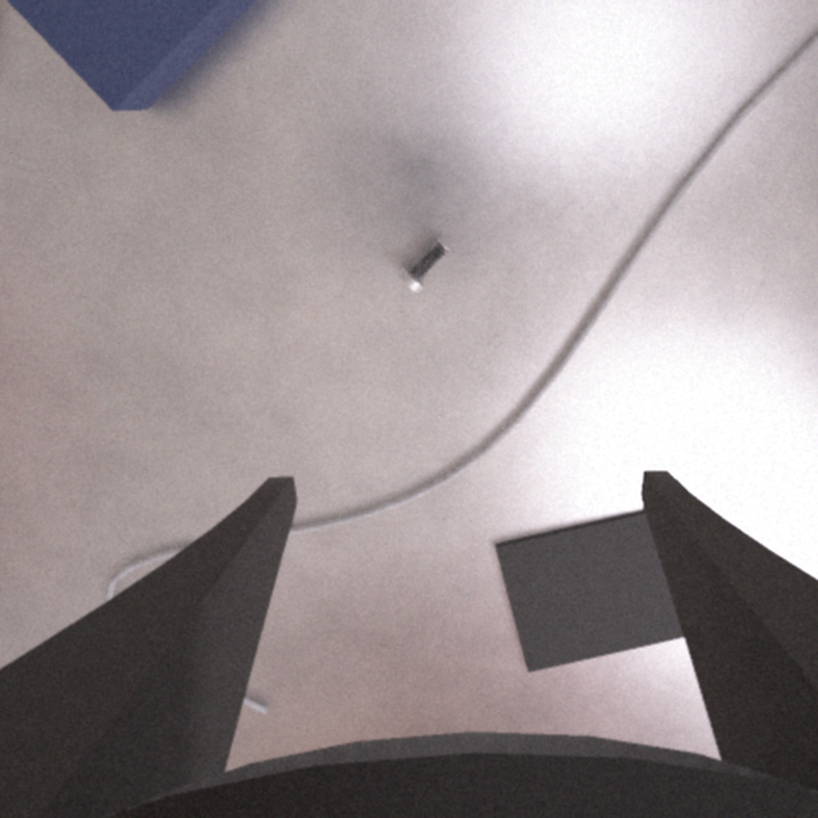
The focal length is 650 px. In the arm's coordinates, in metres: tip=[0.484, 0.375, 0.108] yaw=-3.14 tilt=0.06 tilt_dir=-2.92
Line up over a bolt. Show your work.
Bolt: pixel (423, 266)
Spot straight below the gripper: (443, 278)
Offset right in the picture ≈ -0.007 m
Offset up in the picture ≈ 0.007 m
Picture right, in the arm's axes = (cos(yaw), sin(yaw)) = (cos(-3.14), sin(-3.14)) = (-1.000, -0.002)
Picture up, in the arm's axes = (-sin(yaw), cos(yaw)) = (0.002, -1.000)
Move = offset right * picture right + offset up * picture up = -0.007 * (-1.000, -0.002) + 0.007 * (0.002, -1.000) = (0.007, -0.007) m
Goal = tip + move = (0.484, 0.375) + (0.007, -0.007) = (0.491, 0.368) m
Length of the move = sqrt(0.007^2 + (-0.007)^2) = 0.010 m
Lined up before moving (within 0.02 m)? 0.010 < 0.02, so yes
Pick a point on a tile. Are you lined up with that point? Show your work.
Tile: pixel (587, 592)
Spot straight below the gripper: (443, 278)
Offset right in the picture ≈ 0.070 m
Offset up in the picture ≈ -0.167 m
Picture right, in the arm's axes = (cos(yaw), sin(yaw)) = (cos(-3.14), sin(-3.14)) = (-1.000, -0.002)
Picture up, in the arm's axes = (-sin(yaw), cos(yaw)) = (0.002, -1.000)
Move = offset right * picture right + offset up * picture up = 0.070 * (-1.000, -0.002) + (-0.167) * (0.002, -1.000) = (-0.070, 0.167) m
Goal = tip + move = (0.484, 0.375) + (-0.070, 0.167) = (0.414, 0.542) m
Length of the move = sqrt((-0.070)^2 + 0.167^2) = 0.181 m
Lined up (within 0.02 m)? 0.181 >= 0.02, so no
